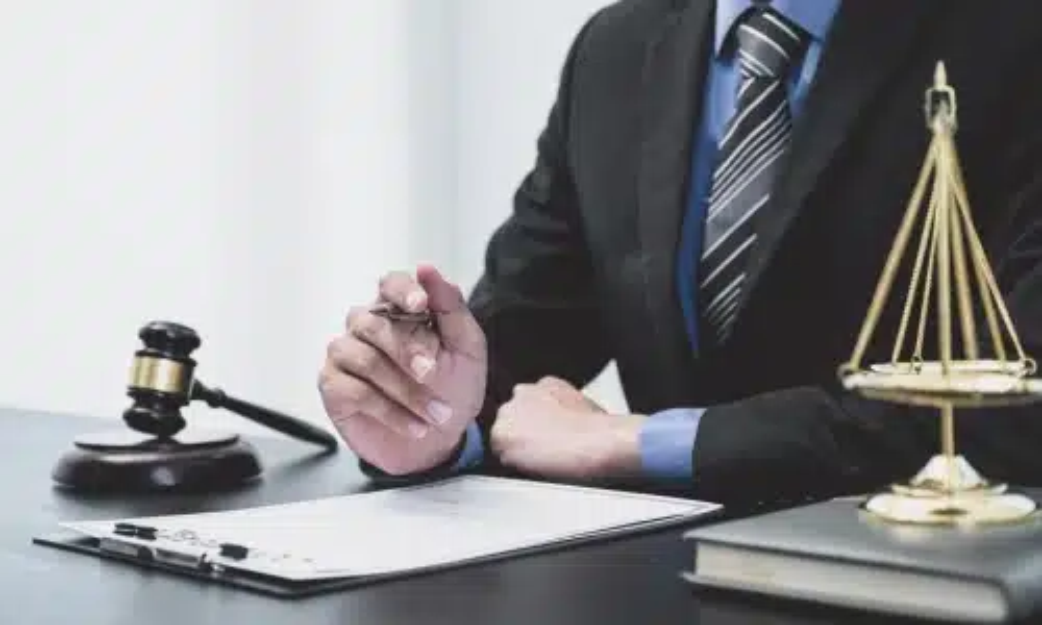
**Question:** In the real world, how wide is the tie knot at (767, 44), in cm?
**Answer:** 4.4cm

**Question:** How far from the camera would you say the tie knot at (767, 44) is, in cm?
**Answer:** 163.9cm

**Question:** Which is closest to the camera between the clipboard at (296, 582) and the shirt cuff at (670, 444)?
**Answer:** the clipboard

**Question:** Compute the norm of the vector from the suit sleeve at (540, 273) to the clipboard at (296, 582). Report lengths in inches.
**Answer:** 27.6in

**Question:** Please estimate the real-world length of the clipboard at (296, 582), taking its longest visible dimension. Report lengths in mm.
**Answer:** 330mm

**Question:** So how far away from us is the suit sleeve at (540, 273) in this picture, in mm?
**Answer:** 1814mm

